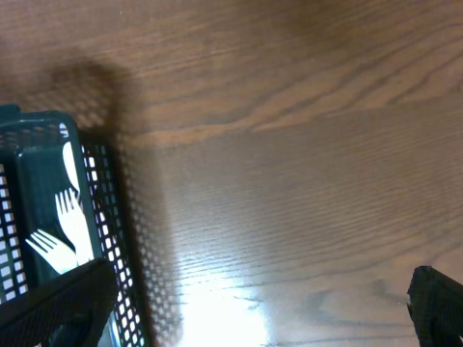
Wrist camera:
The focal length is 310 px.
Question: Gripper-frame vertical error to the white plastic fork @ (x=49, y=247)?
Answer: Move 12.8cm down.

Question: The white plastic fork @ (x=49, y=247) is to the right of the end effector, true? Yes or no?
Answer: no

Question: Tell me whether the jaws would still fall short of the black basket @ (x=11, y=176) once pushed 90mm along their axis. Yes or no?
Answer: yes

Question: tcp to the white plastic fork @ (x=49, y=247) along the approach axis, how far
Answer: 18.1cm from the fingertips.

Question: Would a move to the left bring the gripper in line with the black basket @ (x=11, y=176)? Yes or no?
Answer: yes

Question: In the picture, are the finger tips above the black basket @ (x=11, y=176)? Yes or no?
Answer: No.

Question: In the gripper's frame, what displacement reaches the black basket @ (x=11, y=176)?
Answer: It's 25.3cm left, 6.3cm down and 20.9cm forward.

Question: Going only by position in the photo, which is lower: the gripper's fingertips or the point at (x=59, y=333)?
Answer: The point at (x=59, y=333) is lower in the photo.

